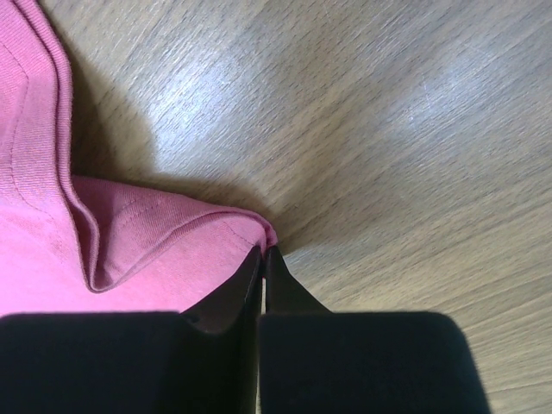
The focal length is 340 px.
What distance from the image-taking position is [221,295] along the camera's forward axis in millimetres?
92

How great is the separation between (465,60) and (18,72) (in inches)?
6.01

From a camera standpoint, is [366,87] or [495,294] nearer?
[366,87]

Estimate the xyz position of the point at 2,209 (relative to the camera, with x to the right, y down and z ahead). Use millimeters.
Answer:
(-111, 0, 135)

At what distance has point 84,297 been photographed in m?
0.188

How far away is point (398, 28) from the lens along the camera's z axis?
0.325ft

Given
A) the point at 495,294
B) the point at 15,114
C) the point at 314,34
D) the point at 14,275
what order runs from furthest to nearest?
the point at 14,275 → the point at 495,294 → the point at 15,114 → the point at 314,34

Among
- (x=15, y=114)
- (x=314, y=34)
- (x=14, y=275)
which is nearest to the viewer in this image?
(x=314, y=34)

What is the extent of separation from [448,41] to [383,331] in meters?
0.099

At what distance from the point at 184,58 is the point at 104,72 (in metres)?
0.031

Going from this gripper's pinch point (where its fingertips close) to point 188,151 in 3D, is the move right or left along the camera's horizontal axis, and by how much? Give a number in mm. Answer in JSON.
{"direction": "left", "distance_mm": 29}

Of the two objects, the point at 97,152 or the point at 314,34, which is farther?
the point at 97,152

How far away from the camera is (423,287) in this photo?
0.152m

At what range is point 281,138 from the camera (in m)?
0.123

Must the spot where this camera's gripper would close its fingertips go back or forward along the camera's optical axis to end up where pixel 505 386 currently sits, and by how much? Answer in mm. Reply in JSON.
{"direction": "forward", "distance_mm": 34}

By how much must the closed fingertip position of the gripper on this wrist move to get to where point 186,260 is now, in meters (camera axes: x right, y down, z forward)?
(-0.037, 0.005, 0.011)

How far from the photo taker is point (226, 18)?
0.341 feet

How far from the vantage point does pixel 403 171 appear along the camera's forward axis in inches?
4.85

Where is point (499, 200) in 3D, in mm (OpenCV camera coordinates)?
(82, -3, 124)

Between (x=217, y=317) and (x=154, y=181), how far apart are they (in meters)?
0.083

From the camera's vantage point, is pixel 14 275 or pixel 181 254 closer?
pixel 181 254

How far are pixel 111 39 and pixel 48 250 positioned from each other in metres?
0.095

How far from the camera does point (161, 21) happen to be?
10.7 centimetres

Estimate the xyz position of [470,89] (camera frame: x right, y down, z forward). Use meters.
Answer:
(0.060, -0.038, 0.105)

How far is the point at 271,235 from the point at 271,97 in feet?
0.187

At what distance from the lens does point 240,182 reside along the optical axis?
0.443 feet

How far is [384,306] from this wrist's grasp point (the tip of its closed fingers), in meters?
0.064
